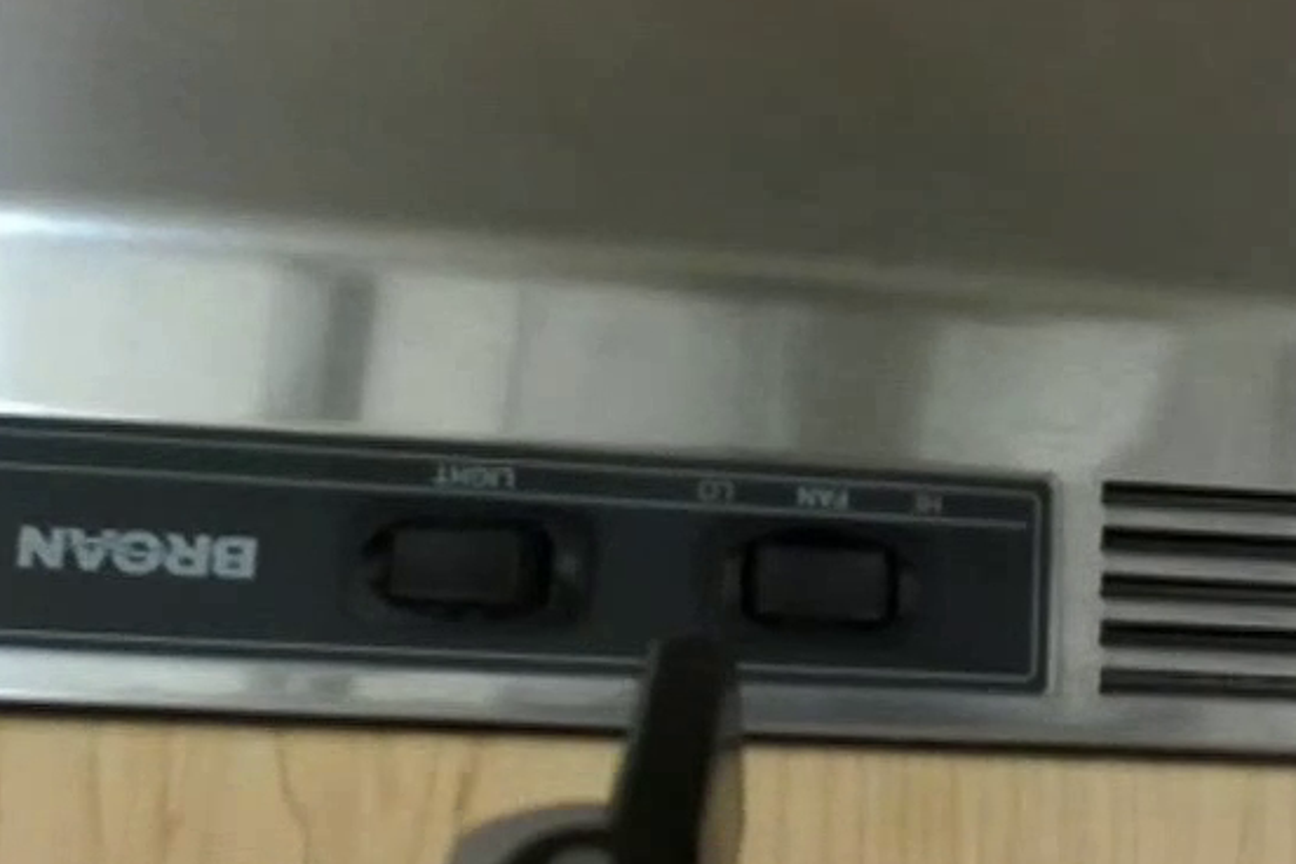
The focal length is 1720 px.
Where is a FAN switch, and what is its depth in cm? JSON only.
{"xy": [820, 578], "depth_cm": 23.0}
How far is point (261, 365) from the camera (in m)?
0.227
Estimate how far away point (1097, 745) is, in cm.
23.6
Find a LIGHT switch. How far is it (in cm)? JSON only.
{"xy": [463, 567], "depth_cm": 22.5}
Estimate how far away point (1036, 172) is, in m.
0.222
